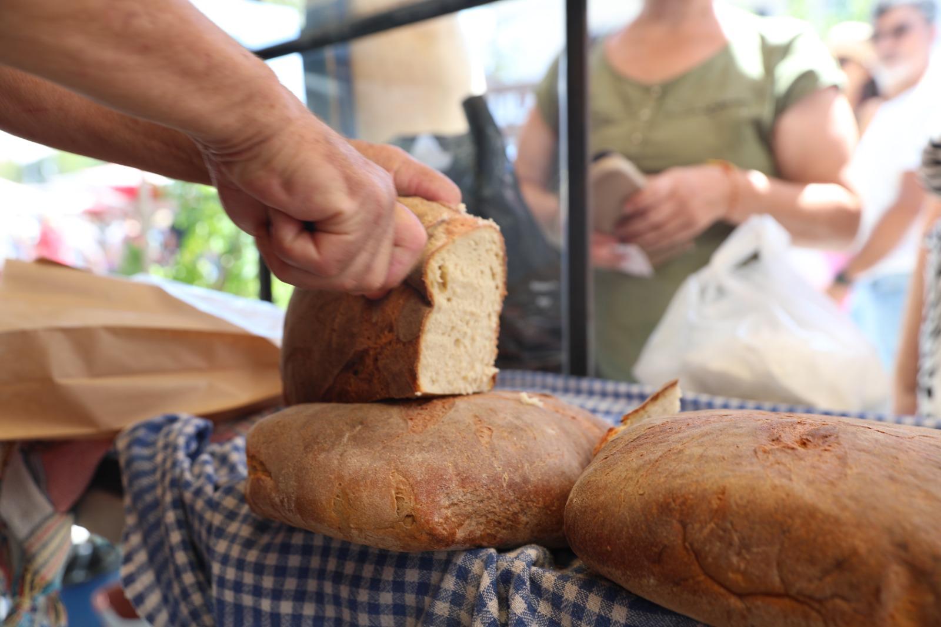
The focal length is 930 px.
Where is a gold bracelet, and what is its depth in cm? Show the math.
Position in the image: (731, 183)
Endpoints: (723, 159), (734, 212)
Apparent size = √((734 − 723)² + (212 − 159)²) = 54 px
Actual size ≈ 7.8 cm
Depth = focal length × actual size / apparent size = 930 × 7.8 / 54 = 134.3 cm
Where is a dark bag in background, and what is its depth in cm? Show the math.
Position in the image: (520, 237)
Endpoints: (465, 100), (553, 371)
Apparent size = √((553 − 465)² + (371 − 100)²) = 285 px
Actual size ≈ 38.7 cm
Depth = focal length × actual size / apparent size = 930 × 38.7 / 285 = 126.3 cm
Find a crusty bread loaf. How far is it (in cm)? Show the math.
Position in the image: (423, 471)
Endpoints: (249, 473), (587, 462)
Apparent size = √((587 − 249)² + (473 − 462)²) = 338 px
Actual size ≈ 26.2 cm
Depth = focal length × actual size / apparent size = 930 × 26.2 / 338 = 72.1 cm
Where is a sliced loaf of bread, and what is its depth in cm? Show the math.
Position in the image: (406, 322)
Endpoints: (285, 393), (506, 262)
Apparent size = √((506 − 285)² + (393 − 262)²) = 257 px
Actual size ≈ 21.6 cm
Depth = focal length × actual size / apparent size = 930 × 21.6 / 257 = 78.2 cm
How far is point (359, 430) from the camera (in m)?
0.737
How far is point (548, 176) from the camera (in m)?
1.255
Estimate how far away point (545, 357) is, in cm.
126.4
